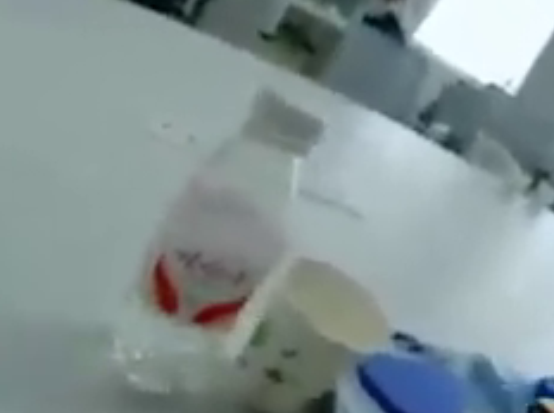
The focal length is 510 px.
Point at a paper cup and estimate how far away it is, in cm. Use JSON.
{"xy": [322, 321], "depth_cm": 26.1}
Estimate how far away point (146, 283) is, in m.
0.240
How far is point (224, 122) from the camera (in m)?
0.666
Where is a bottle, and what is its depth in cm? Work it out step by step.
Pixel: (222, 238)
Opposite edges: (165, 217), (268, 276)
Size in the image = √((268 − 165)² + (276 − 217)²) = 119 px
Physical size ≈ 5.4 cm
Depth = focal length × physical size ÷ size in the image = 510 × 5.4 ÷ 119 = 23.1 cm
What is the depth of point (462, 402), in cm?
36.6
